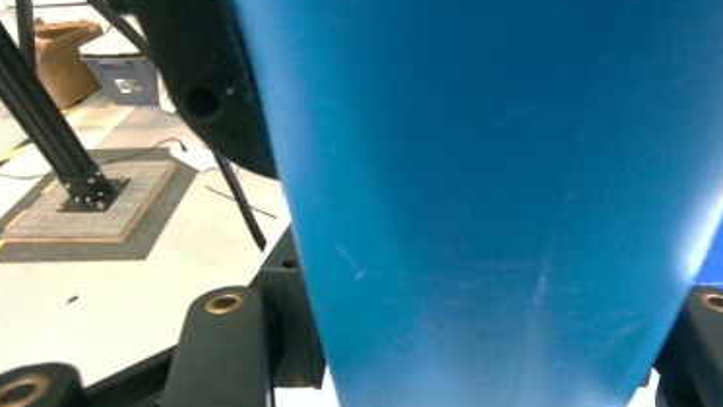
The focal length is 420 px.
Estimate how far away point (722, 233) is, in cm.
27.3
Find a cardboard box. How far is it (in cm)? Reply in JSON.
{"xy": [64, 72], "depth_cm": 211.9}
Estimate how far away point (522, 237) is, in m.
0.05
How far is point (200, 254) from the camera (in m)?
1.35
